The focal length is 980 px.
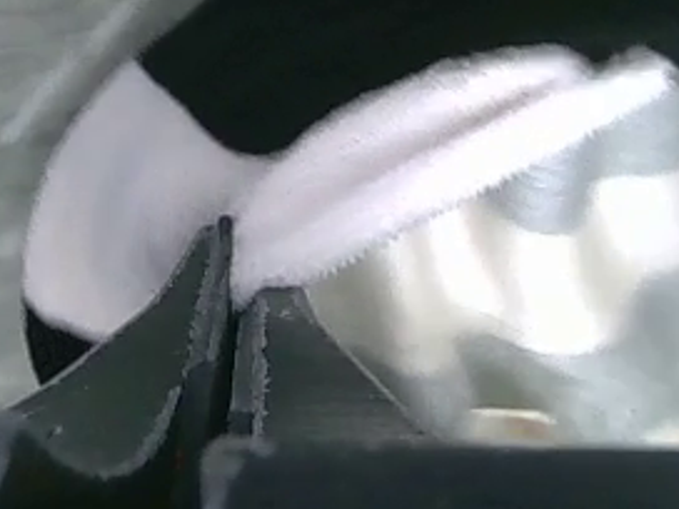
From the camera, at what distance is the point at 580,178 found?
259 millimetres

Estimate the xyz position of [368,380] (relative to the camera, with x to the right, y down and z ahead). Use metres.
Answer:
(0.003, 0.011, 0.092)

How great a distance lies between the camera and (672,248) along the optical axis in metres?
0.271

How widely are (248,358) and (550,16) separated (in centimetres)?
7.7

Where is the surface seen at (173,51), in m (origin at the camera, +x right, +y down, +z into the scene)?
(-0.033, -0.040, 0.188)

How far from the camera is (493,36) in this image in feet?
0.481

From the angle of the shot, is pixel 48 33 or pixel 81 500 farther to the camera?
pixel 48 33

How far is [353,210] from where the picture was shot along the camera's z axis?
0.131 m

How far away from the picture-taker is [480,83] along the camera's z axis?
0.139 m

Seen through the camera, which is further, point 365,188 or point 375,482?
point 365,188

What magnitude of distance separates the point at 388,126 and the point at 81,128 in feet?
0.290

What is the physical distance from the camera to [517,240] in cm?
26.2

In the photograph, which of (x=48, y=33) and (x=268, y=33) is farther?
(x=48, y=33)

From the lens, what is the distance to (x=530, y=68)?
5.47 inches

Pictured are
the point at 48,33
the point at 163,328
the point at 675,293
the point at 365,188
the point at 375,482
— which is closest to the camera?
the point at 375,482

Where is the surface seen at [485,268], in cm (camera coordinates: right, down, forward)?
(3.8, 0.3, 26.2)

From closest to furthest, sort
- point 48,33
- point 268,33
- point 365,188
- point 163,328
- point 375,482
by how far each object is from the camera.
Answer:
point 375,482 → point 163,328 → point 365,188 → point 268,33 → point 48,33

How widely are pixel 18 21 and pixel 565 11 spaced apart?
0.130 meters

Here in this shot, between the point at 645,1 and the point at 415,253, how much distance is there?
0.122 m

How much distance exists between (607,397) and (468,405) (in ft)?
0.131

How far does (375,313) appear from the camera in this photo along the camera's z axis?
256mm

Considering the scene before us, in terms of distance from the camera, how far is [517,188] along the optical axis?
257mm
